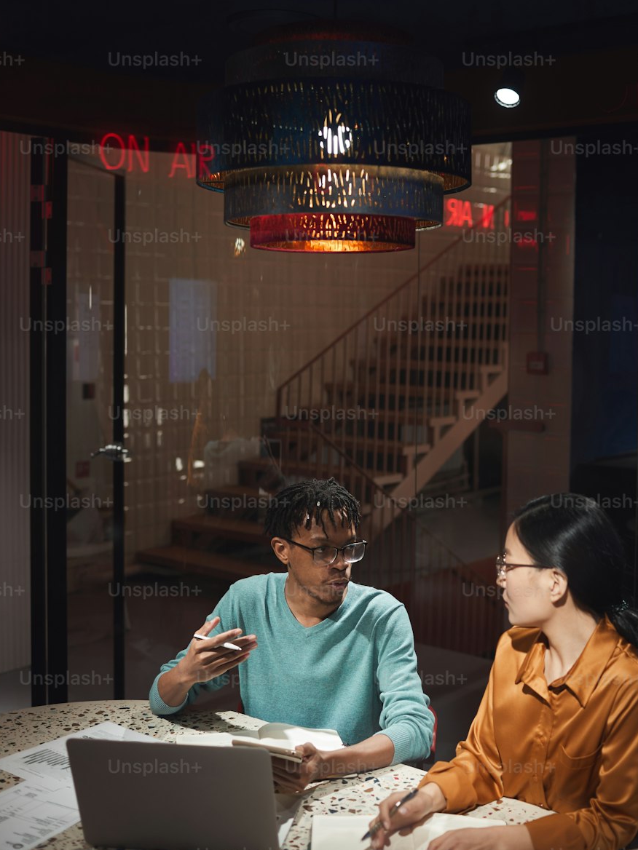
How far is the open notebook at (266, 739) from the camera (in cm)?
216.8
